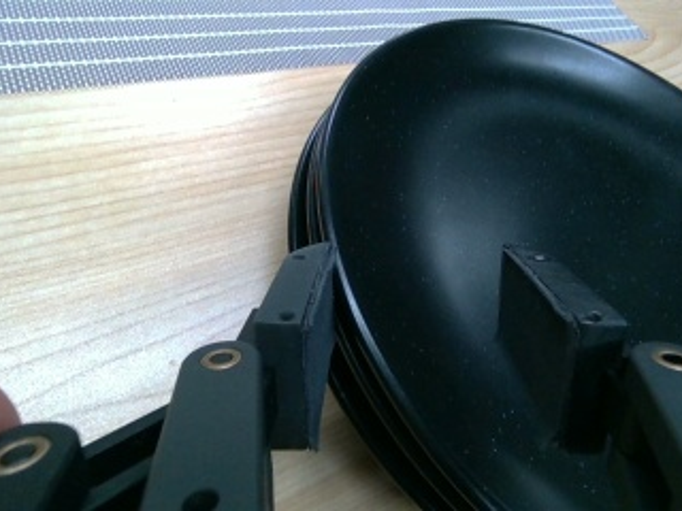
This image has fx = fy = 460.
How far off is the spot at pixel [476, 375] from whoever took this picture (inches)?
4.9 in.
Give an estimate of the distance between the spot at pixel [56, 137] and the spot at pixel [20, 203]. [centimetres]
2.8 cm.
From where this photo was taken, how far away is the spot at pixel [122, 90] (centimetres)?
18.2 cm.
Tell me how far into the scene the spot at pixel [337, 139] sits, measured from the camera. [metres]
0.122 m.
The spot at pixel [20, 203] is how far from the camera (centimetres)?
15.0 cm.
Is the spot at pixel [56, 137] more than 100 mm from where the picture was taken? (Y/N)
Y.
